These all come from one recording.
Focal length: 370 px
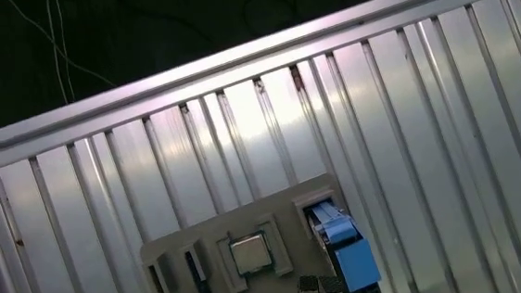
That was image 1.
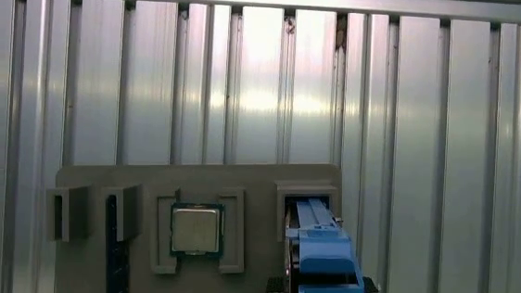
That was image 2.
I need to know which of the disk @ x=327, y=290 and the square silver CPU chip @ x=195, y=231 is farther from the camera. The square silver CPU chip
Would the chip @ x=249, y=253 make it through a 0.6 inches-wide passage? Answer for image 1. No
